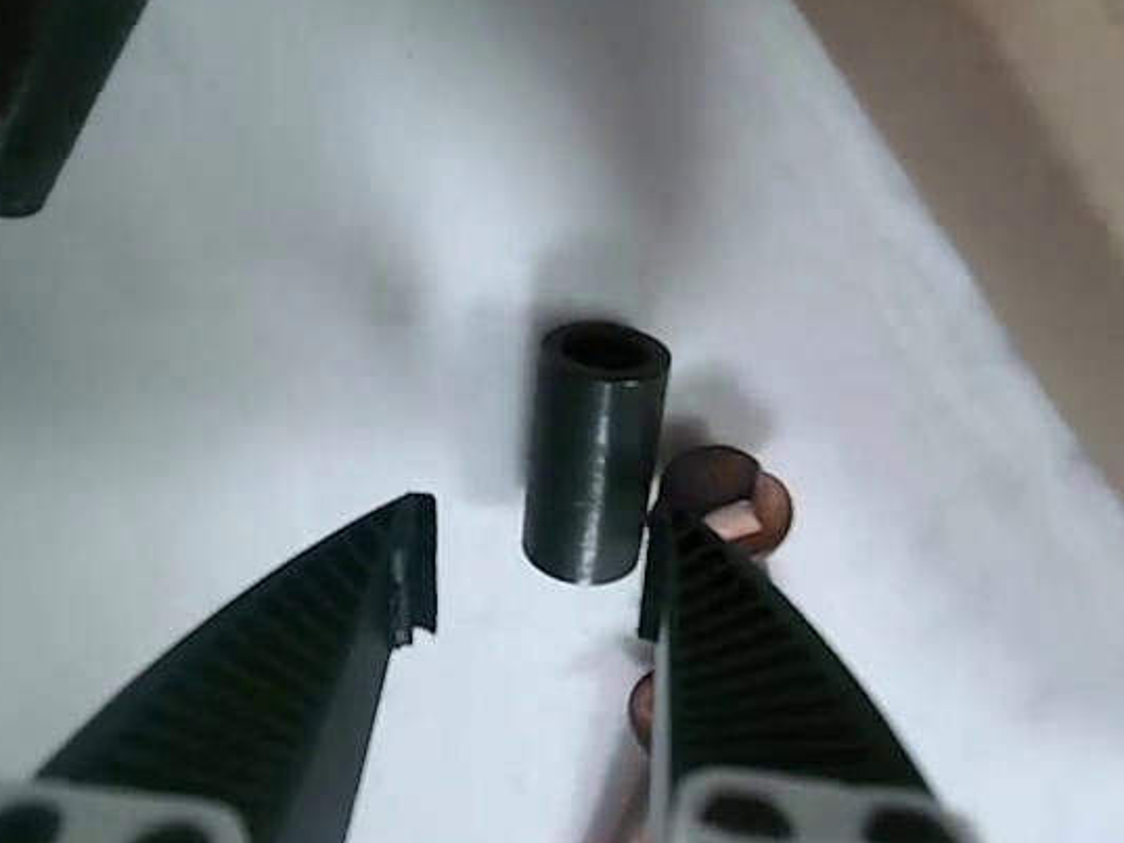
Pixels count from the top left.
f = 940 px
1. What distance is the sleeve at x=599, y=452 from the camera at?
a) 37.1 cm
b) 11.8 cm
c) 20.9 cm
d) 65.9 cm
b
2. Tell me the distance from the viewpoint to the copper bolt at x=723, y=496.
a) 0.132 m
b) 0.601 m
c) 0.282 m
a
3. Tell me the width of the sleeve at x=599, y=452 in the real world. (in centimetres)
1.7 cm
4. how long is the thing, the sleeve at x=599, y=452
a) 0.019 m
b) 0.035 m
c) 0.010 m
b
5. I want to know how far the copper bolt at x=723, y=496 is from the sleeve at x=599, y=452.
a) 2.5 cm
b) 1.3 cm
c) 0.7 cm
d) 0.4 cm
a
